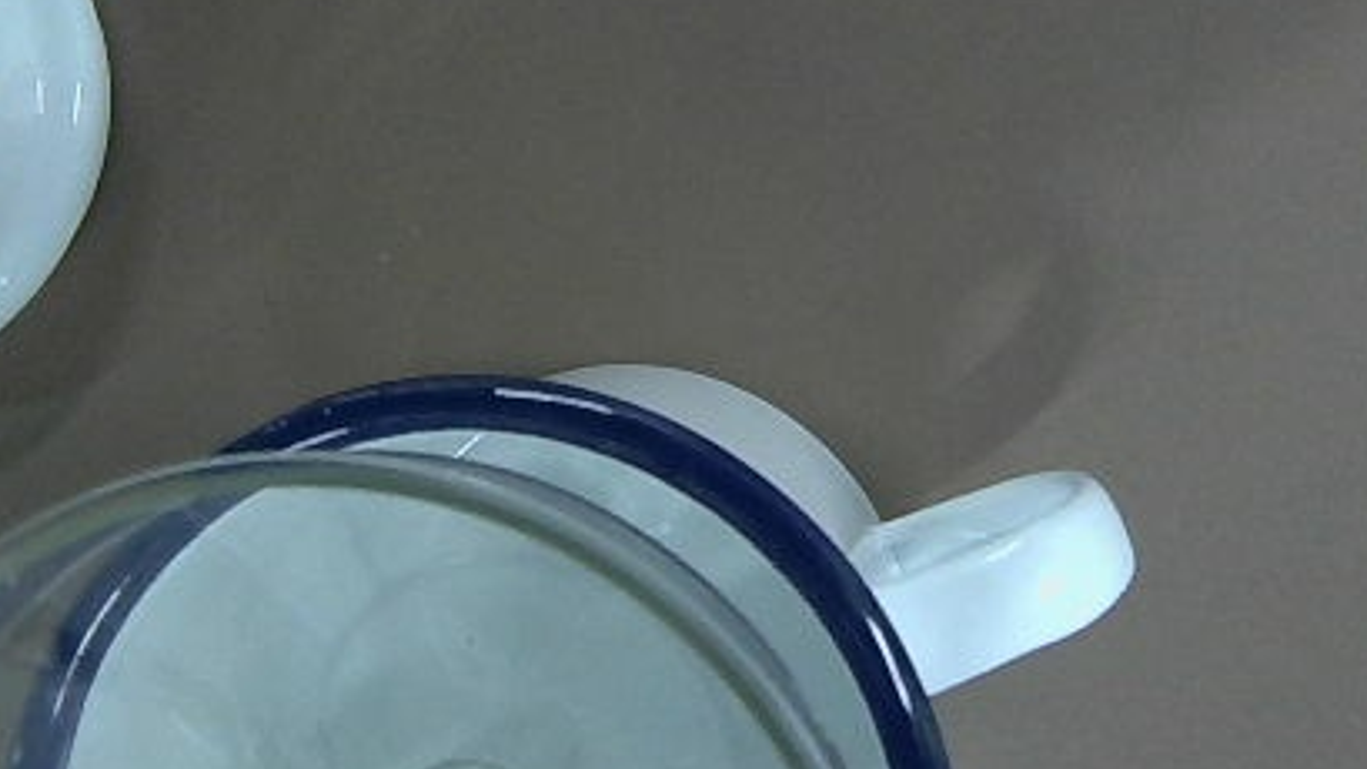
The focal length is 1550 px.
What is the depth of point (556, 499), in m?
0.183
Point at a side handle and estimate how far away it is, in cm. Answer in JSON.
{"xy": [1007, 570], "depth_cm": 19.9}
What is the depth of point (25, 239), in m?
0.271
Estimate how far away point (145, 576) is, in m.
0.194
